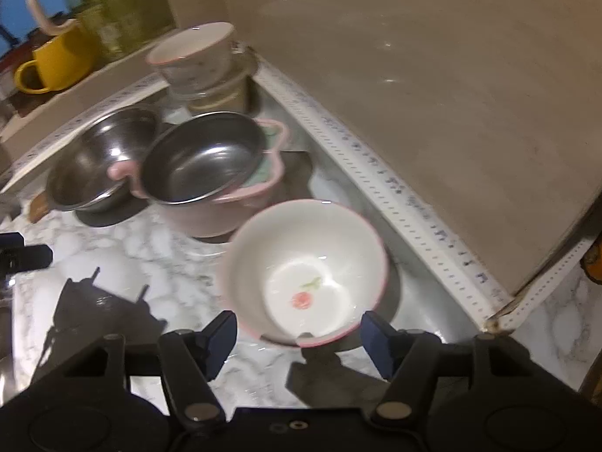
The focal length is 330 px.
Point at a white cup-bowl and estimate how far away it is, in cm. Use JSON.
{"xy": [306, 267], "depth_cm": 28.2}
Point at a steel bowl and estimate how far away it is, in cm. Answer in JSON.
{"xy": [101, 162], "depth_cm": 40.3}
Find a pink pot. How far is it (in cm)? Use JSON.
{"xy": [210, 175], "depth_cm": 31.8}
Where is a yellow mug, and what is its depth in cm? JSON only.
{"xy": [57, 61], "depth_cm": 30.6}
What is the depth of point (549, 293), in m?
0.18
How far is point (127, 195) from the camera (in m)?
0.35
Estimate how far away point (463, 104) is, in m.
0.14
